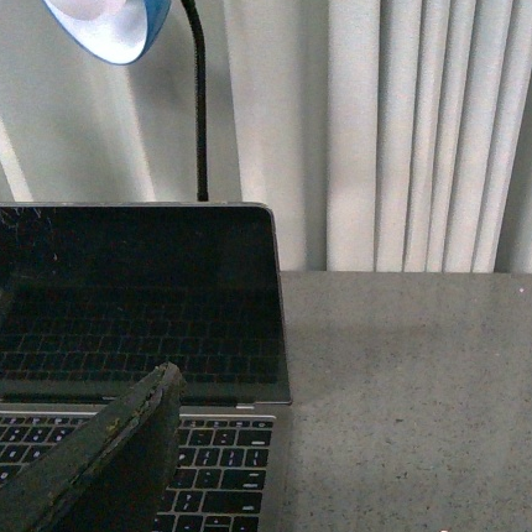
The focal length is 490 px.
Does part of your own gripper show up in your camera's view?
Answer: Yes, at the lower left.
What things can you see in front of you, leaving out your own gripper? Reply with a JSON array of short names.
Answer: ["open laptop", "lamp with a blue and white shade", "pale curtains", "grey speckled surface"]
In camera terms, does the TCP go up or down to point at the blue-shaded lamp located at (111, 9)?
Answer: In the picture, up.
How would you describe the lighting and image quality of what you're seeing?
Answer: Rather dim and slightly grainy.
left or right of the gripper, the blue-shaded lamp located at (111, 9)?
Answer: I'm going with left.
